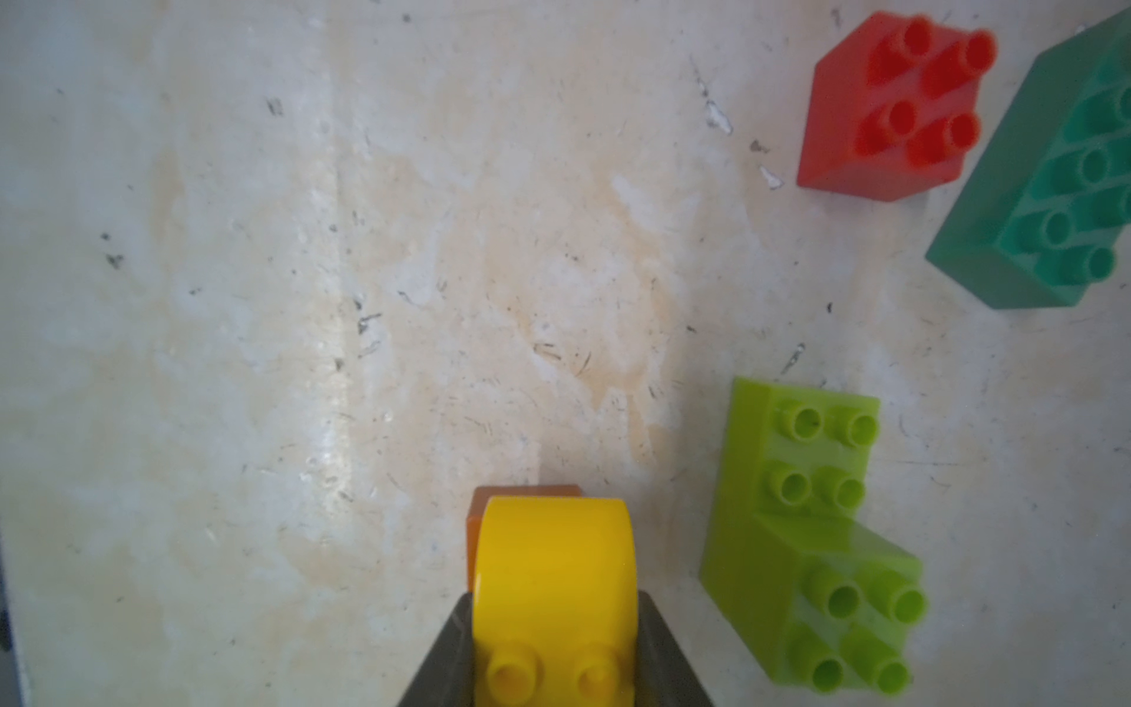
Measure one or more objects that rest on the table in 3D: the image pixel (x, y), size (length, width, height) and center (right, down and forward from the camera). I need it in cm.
1. red toy block: [892, 116]; [3.3, 3.2, 2.3]; [8.3, -5.6, 10.8] cm

